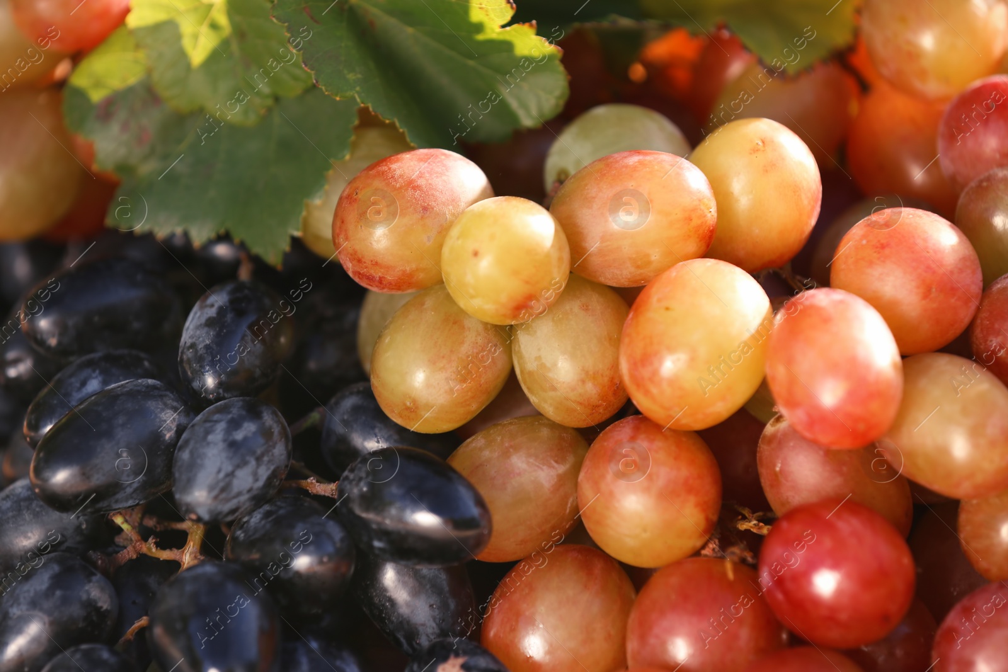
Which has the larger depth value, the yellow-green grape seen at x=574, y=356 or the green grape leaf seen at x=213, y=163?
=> The green grape leaf
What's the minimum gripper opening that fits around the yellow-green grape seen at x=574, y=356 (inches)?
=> 0.8 in
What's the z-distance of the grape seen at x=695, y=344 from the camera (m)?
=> 0.117 m
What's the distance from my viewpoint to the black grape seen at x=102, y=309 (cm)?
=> 15.8 cm
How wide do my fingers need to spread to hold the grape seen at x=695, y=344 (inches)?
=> 0.9 in
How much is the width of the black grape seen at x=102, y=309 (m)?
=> 0.015 m
